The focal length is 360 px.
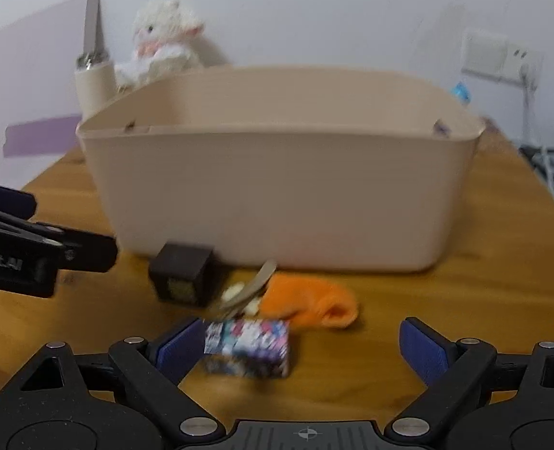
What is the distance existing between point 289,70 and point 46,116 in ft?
2.260

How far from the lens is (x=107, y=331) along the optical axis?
0.744 ft

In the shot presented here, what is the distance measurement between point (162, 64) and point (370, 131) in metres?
0.519

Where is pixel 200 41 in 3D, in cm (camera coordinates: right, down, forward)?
(-16.5, -37.9, 66.4)

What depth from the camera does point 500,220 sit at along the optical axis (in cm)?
31.8

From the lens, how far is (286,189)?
8.45 inches

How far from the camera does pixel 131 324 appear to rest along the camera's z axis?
0.763 feet

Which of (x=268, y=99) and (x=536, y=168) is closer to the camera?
(x=268, y=99)

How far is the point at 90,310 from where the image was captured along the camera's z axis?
24.4cm

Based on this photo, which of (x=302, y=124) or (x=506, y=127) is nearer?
(x=302, y=124)

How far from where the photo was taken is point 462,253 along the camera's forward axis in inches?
10.96

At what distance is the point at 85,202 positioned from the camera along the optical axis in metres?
0.379

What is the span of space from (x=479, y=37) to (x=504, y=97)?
13.5 centimetres

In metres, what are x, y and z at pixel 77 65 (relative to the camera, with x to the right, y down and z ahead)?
(-0.302, -0.237, 0.438)

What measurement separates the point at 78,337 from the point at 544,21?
850 mm

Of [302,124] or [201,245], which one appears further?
[302,124]

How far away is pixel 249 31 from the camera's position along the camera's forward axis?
63.6cm

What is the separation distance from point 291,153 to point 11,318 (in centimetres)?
26.3

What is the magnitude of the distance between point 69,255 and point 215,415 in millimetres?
115

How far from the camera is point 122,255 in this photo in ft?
0.976

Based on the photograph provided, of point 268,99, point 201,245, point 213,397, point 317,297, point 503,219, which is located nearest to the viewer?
point 213,397

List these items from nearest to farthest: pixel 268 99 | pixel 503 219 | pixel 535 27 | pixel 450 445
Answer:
pixel 450 445
pixel 503 219
pixel 268 99
pixel 535 27

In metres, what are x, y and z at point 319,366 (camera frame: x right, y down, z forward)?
(0.024, 0.084, 0.202)
